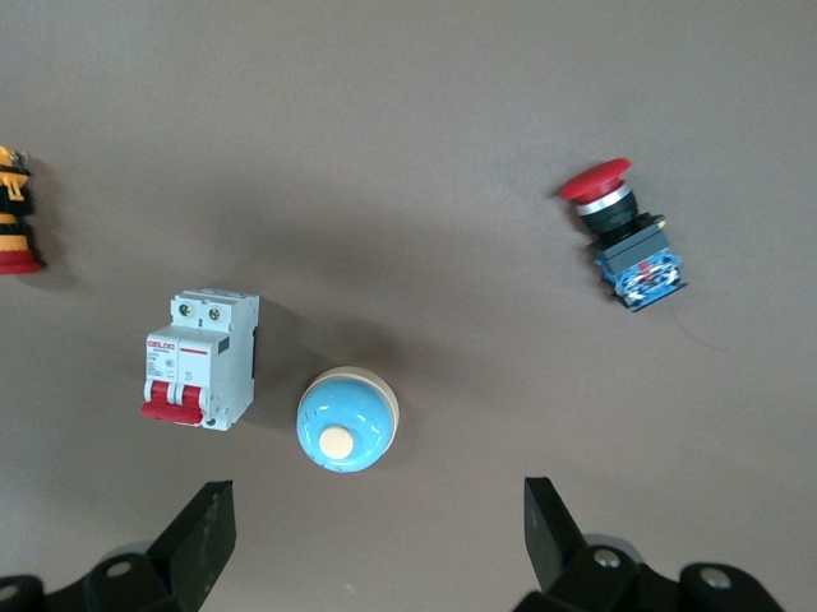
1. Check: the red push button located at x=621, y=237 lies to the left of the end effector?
nope
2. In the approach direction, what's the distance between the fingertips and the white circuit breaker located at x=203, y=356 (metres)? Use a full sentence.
Along the gripper's pointing direction, the white circuit breaker located at x=203, y=356 lies ahead of the fingertips by 0.095 metres.
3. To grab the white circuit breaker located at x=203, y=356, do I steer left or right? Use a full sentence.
With the gripper as reference, the white circuit breaker located at x=203, y=356 sits to the left.
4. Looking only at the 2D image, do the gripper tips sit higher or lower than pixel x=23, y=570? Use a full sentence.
In the 2D image, the gripper tips appear higher than pixel x=23, y=570.
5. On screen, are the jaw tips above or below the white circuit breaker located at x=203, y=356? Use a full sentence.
In the picture, the jaw tips are below the white circuit breaker located at x=203, y=356.
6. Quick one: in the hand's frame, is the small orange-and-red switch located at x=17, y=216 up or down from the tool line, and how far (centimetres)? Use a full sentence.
The TCP, moving up or down in gripper coordinates to center on the small orange-and-red switch located at x=17, y=216, needs to go 10.0 centimetres up.
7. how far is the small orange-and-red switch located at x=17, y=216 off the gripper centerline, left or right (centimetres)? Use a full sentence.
The left-right offset of the small orange-and-red switch located at x=17, y=216 with respect to the end effector is 23.2 centimetres left.
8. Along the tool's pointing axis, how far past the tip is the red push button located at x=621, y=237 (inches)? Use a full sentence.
The approach depth from the fingertips to the red push button located at x=621, y=237 is about 4.4 inches.
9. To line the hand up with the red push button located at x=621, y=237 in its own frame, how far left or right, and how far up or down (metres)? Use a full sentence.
Aligning the claw with the red push button located at x=621, y=237 in the tool frame takes 0.125 metres right and 0.085 metres up.
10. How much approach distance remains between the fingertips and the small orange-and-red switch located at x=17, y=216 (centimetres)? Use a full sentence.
Along the tool axis, the small orange-and-red switch located at x=17, y=216 sits beyond the tool tip by 15.4 centimetres.
